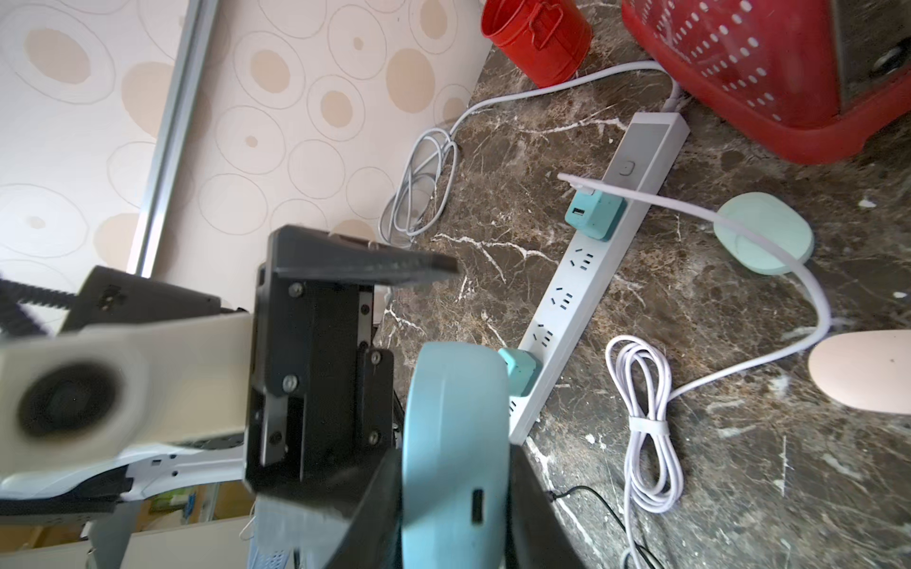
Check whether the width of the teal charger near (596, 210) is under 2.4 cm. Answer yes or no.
No.
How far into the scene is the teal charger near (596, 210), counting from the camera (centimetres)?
The teal charger near (596, 210) sits about 27.6 cm away.
